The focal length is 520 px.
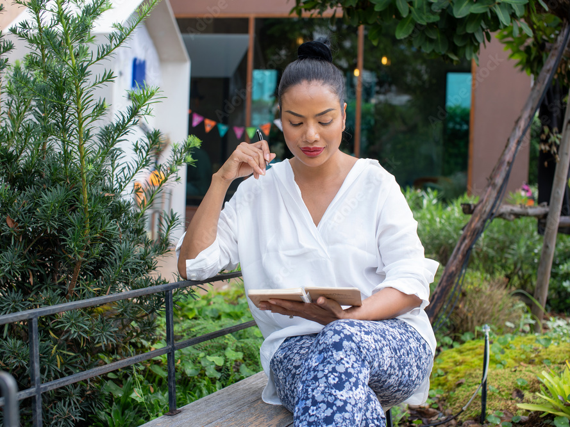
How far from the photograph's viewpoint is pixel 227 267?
7.18 ft

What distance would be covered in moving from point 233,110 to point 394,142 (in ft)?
9.20

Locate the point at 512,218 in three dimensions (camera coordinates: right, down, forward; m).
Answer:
(1.69, 0.04, 3.82)

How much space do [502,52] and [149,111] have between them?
797cm

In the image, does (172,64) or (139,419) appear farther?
(172,64)

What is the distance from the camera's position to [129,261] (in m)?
1.95

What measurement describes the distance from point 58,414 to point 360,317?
1.11m

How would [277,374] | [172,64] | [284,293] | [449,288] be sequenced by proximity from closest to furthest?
[284,293]
[277,374]
[449,288]
[172,64]

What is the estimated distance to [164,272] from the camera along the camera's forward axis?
5.32 metres

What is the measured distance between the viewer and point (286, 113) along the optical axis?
1.96m

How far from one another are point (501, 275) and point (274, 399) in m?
3.89

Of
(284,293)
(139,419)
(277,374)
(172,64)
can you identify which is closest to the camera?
(284,293)

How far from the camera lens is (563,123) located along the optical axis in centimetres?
401

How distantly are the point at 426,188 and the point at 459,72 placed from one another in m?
1.99

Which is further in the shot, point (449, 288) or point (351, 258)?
point (449, 288)

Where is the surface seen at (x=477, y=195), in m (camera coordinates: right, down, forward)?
(3.05, -0.28, 8.12)

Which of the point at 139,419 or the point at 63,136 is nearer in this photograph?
the point at 63,136

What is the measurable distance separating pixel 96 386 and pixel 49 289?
499 millimetres

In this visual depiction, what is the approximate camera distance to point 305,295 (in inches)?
60.8

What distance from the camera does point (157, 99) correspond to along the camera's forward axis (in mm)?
1896

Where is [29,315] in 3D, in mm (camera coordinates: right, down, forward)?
(-701, 280, 1423)

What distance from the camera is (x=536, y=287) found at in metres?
4.12

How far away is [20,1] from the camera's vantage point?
175 centimetres
